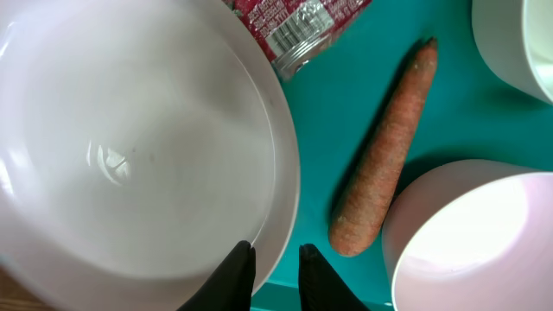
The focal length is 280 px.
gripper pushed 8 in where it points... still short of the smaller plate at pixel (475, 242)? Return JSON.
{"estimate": false}
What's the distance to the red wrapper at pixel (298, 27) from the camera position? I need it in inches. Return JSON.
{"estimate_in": 5.3}
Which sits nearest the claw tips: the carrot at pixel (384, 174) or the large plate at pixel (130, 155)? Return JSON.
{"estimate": "carrot"}
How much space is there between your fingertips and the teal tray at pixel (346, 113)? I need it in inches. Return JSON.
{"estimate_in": 3.8}
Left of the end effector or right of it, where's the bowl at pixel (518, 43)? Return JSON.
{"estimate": "right"}
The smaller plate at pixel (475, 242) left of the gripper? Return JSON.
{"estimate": false}
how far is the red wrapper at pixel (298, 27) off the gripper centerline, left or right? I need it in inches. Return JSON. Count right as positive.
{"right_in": 0.4}
